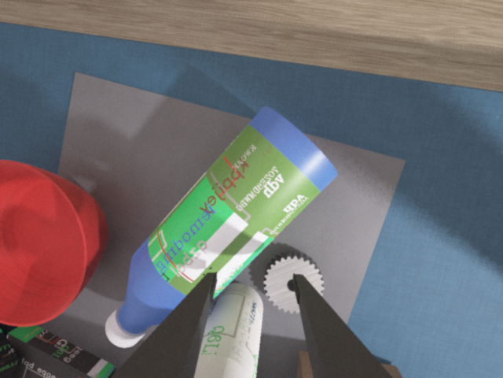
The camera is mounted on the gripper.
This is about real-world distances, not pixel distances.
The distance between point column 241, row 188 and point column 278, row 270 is 9cm.
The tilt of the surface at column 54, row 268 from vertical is 90 deg.
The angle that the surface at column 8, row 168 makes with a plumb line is 20 deg.
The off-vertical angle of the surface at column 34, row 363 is 90 deg.
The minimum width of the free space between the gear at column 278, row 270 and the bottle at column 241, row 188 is 2cm.
